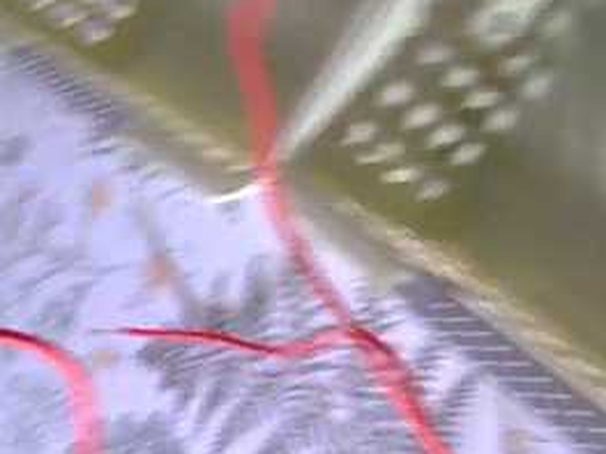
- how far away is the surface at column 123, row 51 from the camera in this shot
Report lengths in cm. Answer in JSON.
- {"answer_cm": 45}
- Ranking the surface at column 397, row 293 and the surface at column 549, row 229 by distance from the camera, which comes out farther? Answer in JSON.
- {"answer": "surface at column 549, row 229"}
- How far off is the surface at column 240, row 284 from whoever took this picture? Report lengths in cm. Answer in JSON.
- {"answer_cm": 37}
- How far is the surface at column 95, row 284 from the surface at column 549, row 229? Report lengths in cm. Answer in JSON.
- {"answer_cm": 21}
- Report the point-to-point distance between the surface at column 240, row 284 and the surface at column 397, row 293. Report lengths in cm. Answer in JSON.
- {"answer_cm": 15}
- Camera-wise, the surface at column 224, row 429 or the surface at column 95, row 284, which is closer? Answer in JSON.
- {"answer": "surface at column 224, row 429"}
